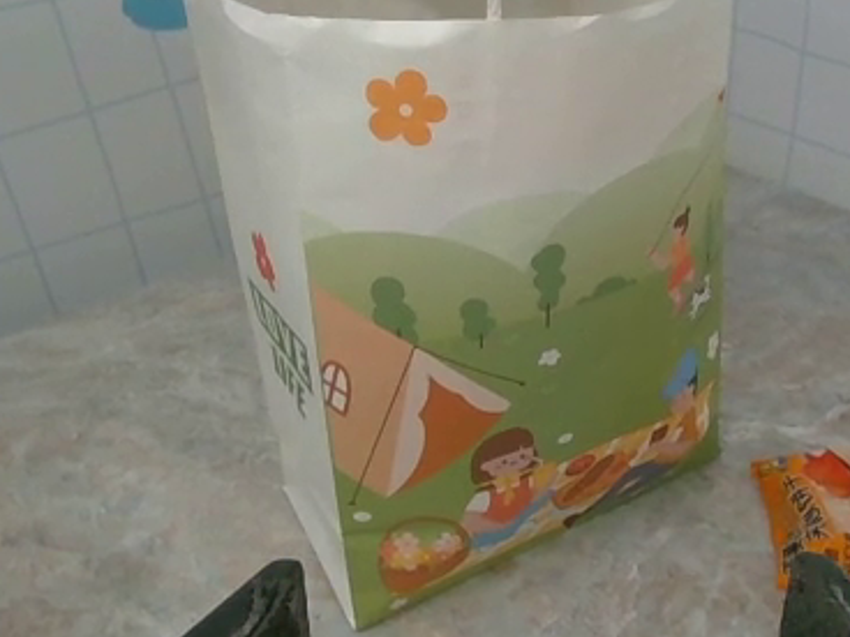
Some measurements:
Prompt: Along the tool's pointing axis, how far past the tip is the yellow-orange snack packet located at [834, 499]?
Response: The yellow-orange snack packet located at [834, 499] is 26.4 centimeters ahead.

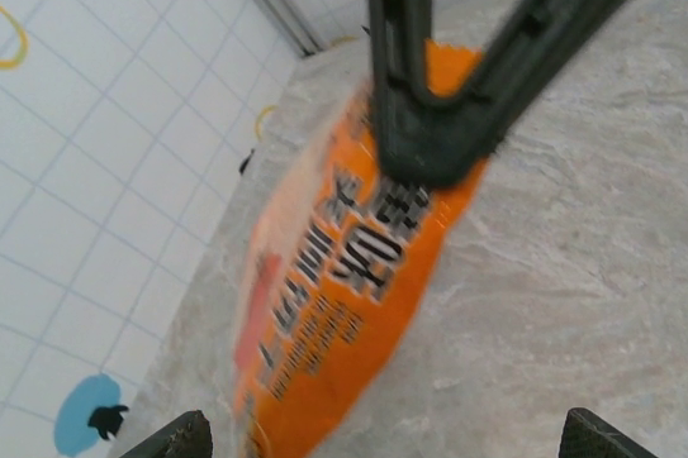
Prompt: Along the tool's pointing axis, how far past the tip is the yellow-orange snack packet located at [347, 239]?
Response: The yellow-orange snack packet located at [347, 239] is 1.3 centimeters ahead.

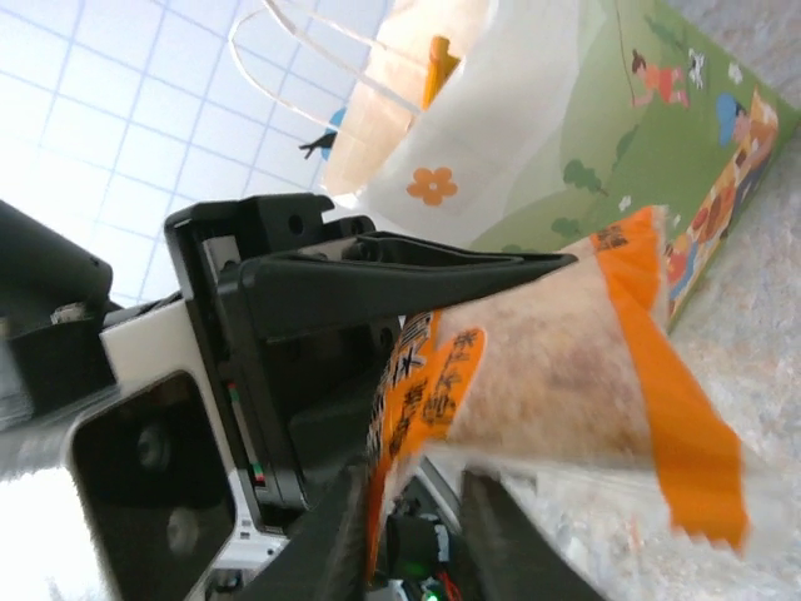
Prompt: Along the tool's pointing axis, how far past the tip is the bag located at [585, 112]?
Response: The bag located at [585, 112] is 18.5 centimeters ahead.

